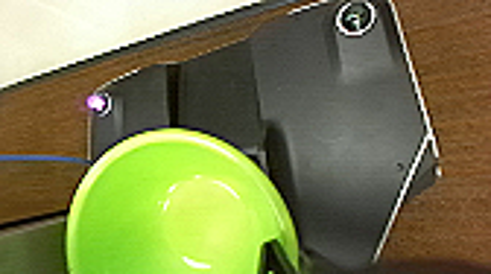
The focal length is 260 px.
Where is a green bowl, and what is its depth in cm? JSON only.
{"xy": [179, 208], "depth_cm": 17.6}
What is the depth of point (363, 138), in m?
0.376
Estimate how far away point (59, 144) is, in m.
0.927
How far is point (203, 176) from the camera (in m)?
0.173
